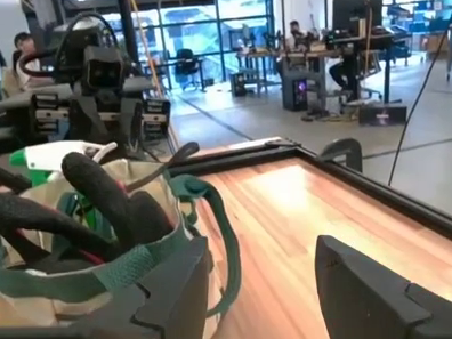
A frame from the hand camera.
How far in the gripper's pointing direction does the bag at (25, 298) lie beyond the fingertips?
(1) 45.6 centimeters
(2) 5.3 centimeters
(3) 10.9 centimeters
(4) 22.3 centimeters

2

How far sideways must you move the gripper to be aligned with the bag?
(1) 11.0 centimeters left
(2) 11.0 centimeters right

1

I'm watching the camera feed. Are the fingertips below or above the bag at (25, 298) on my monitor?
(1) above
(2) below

1

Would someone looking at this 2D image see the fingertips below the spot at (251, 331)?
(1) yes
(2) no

2

